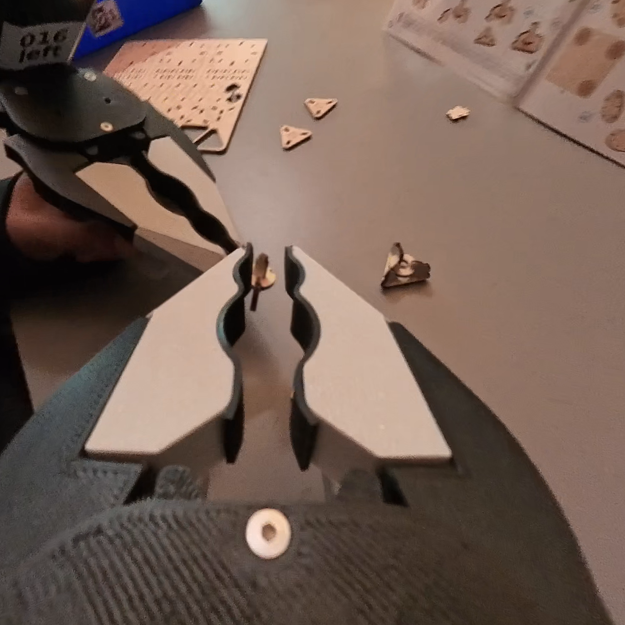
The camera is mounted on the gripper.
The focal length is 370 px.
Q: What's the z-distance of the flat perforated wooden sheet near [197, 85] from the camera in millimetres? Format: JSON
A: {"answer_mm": 352}
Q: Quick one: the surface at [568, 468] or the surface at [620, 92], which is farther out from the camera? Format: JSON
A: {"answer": "surface at [620, 92]"}
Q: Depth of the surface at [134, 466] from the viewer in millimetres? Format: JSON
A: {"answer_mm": 61}
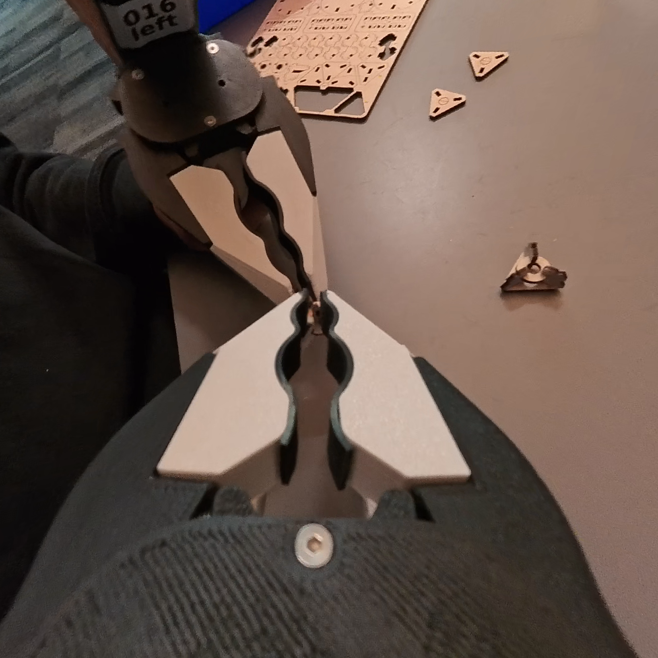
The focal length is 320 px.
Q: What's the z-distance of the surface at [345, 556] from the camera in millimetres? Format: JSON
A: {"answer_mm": 50}
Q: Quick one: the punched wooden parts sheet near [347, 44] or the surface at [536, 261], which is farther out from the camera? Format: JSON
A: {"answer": "punched wooden parts sheet near [347, 44]"}
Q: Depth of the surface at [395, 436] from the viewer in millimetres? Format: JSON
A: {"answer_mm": 73}
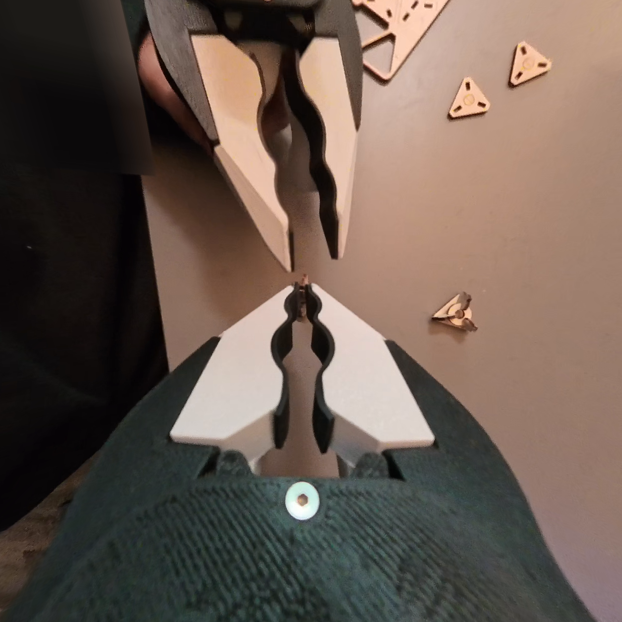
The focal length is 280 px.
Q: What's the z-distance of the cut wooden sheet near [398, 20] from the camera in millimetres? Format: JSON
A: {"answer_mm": 210}
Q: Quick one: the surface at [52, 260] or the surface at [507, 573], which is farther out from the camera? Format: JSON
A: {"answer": "surface at [52, 260]"}
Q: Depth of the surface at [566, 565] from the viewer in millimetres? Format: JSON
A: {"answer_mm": 241}
